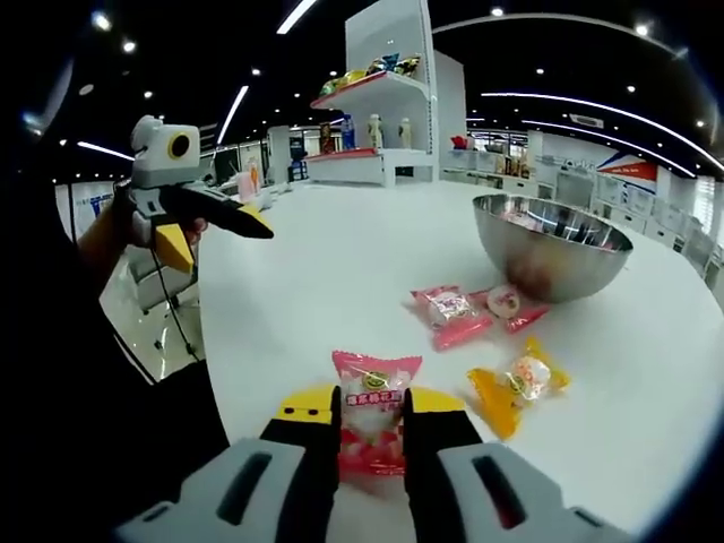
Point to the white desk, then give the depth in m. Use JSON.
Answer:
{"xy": [327, 272], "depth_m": 0.303}

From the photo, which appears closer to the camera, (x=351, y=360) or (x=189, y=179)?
(x=351, y=360)

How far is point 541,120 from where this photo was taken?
13.590 ft

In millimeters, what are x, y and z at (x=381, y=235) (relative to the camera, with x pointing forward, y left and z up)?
(416, -17, 64)

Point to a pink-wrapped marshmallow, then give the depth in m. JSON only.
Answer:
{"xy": [371, 408], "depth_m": 0.100}

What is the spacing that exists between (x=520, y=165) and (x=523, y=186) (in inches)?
11.38

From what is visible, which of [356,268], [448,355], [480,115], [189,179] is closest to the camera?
[448,355]

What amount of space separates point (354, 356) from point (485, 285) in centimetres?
19.5

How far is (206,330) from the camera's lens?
0.199 m

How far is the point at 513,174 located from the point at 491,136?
4962 millimetres

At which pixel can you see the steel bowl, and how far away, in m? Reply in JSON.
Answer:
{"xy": [551, 246], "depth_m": 0.143}

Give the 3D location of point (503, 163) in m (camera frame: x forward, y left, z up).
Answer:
(2.033, -1.371, 1.139)

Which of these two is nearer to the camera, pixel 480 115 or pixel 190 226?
pixel 190 226

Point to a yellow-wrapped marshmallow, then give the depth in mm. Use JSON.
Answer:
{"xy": [511, 382], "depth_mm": 118}

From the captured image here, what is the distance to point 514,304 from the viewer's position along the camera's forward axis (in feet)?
0.613

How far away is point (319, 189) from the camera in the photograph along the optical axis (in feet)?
3.443

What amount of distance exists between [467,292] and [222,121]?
720.1cm

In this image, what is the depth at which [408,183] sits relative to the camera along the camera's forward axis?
1.079 m

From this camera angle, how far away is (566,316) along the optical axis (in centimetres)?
18.8

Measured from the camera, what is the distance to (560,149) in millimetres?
5221

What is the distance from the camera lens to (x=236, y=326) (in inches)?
8.20
